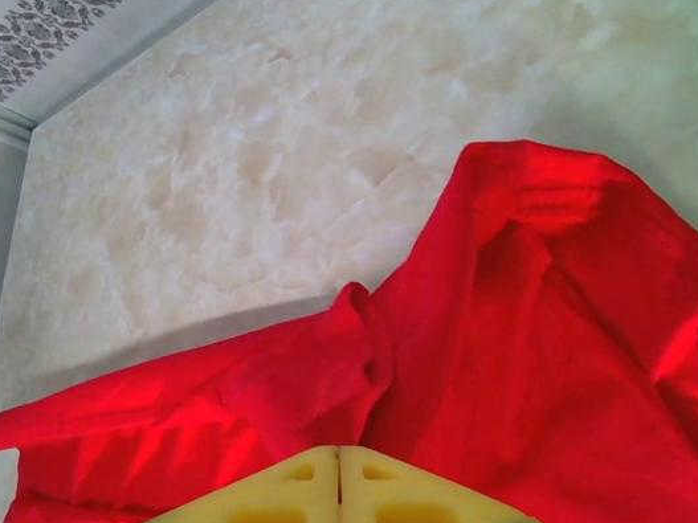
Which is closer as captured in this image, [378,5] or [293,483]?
[293,483]

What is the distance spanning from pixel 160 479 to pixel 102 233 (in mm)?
287

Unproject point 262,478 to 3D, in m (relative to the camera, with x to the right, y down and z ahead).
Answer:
(-0.013, 0.032, 0.076)

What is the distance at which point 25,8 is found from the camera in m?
0.598

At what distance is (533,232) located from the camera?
0.266 metres

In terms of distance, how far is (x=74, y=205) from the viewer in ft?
2.007

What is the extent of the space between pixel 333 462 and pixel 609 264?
204 mm

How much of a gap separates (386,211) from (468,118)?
7.5 cm

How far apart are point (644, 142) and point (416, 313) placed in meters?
0.138

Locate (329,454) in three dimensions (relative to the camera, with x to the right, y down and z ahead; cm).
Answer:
(-0.3, 3.1, 8.4)

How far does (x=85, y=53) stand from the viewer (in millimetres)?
666

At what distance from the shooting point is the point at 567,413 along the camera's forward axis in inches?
9.39

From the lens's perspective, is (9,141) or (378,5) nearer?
(378,5)

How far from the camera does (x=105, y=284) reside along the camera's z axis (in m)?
0.526

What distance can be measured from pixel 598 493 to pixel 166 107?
506 mm

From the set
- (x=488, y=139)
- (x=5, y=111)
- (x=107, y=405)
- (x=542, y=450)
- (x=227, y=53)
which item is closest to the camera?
(x=542, y=450)

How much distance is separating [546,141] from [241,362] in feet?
0.749

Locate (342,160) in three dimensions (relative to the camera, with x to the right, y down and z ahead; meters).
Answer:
(-0.005, -0.071, 0.372)

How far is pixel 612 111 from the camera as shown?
270 mm

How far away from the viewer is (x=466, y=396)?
10.32 inches

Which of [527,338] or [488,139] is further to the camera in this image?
[488,139]

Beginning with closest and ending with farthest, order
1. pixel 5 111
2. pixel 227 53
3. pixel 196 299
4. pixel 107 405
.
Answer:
pixel 107 405 < pixel 196 299 < pixel 227 53 < pixel 5 111

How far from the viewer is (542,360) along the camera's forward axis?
0.825ft
